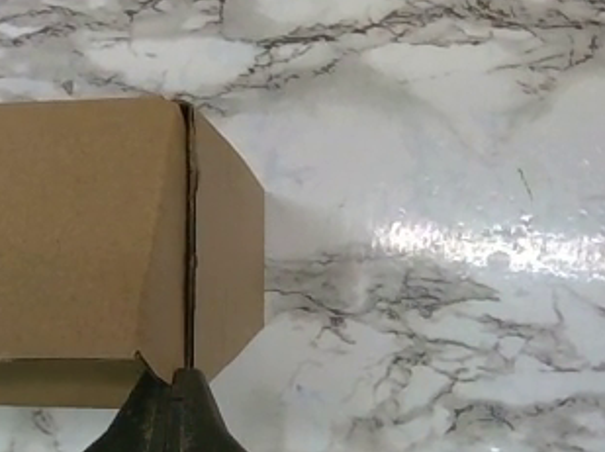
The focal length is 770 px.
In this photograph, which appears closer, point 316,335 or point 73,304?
point 73,304

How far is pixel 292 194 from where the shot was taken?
33.6 centimetres

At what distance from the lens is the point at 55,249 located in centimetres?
13.6

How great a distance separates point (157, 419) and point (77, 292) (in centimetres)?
3.0

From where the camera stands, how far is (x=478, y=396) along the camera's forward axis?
1.066 ft

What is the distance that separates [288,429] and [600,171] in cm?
16.7

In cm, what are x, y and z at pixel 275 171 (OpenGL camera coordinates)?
(-1.3, 2.3, -33.7)

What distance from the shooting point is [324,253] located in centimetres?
33.3

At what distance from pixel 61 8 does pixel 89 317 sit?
260 millimetres

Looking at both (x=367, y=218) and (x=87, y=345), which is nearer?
(x=87, y=345)

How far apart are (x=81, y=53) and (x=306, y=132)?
0.108 metres

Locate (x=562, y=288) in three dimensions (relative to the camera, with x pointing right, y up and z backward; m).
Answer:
(0.106, -0.026, -0.329)

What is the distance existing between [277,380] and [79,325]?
20.9cm

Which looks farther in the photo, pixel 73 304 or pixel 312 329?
pixel 312 329

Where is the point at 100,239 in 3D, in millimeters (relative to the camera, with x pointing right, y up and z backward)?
(-37, -2, -137)

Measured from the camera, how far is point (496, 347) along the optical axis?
0.327 metres

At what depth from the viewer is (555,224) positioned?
0.332 metres

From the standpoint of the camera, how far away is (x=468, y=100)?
0.339m

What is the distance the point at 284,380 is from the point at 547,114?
15.6cm

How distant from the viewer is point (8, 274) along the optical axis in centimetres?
13.4

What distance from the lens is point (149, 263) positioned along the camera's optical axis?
0.438 ft
